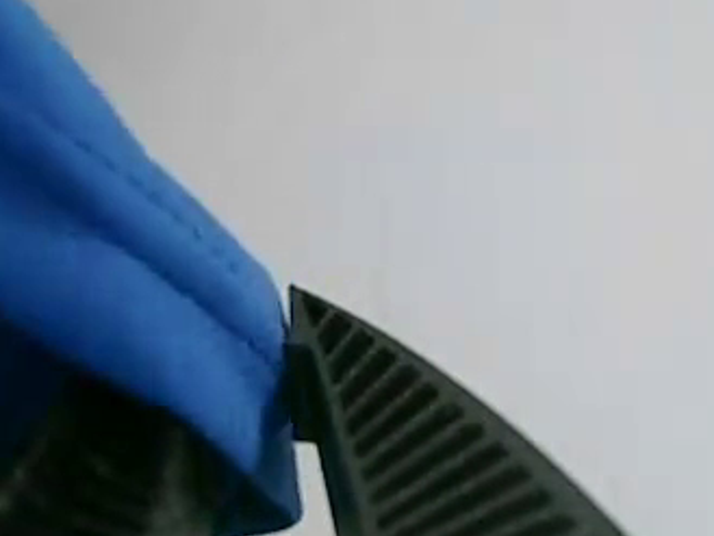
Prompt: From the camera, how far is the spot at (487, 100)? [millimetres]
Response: 596 millimetres

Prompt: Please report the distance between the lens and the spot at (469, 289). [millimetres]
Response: 530 millimetres

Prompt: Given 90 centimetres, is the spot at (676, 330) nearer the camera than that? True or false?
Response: True

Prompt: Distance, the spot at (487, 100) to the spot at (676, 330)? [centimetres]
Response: 19 centimetres

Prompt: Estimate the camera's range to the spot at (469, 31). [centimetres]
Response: 63 centimetres

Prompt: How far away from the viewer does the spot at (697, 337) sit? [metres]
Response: 0.48 metres

